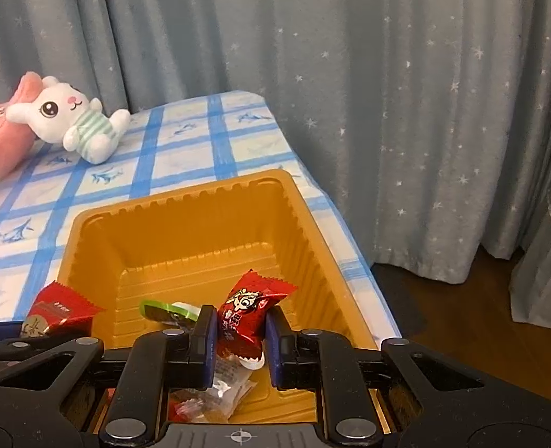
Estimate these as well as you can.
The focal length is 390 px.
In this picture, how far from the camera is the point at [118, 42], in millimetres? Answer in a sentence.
In this image, the depth of the point at [118, 42] is roughly 696 mm.

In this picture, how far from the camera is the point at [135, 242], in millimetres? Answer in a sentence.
In this image, the depth of the point at [135, 242] is roughly 360 mm.

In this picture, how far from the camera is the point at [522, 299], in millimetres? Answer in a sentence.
In this image, the depth of the point at [522, 299] is roughly 1092 mm.

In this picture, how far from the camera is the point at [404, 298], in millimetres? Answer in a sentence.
In this image, the depth of the point at [404, 298] is roughly 1228 mm.

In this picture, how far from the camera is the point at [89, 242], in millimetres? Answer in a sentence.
In this image, the depth of the point at [89, 242] is roughly 330 mm.

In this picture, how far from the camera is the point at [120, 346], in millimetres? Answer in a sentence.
In this image, the depth of the point at [120, 346] is roughly 295 mm.

